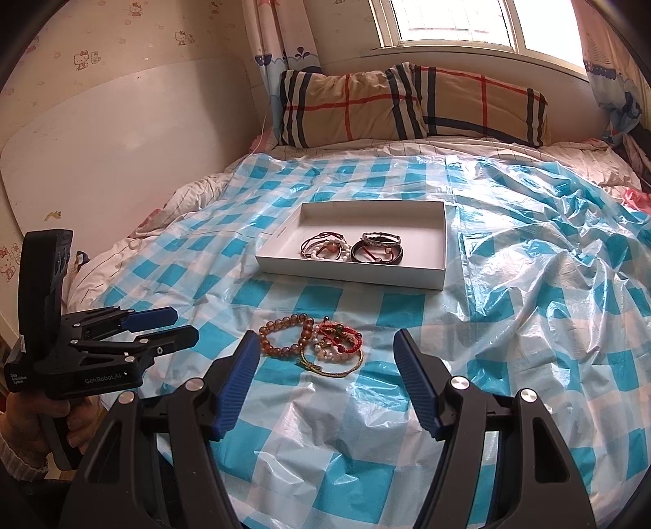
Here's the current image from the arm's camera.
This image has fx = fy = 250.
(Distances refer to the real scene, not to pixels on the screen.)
Euclidean the spot at (430, 265)–the spot at (302, 193)	461 mm
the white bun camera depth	no white bun visible
farther of the white shallow box and the spot at (451, 110)	the spot at (451, 110)
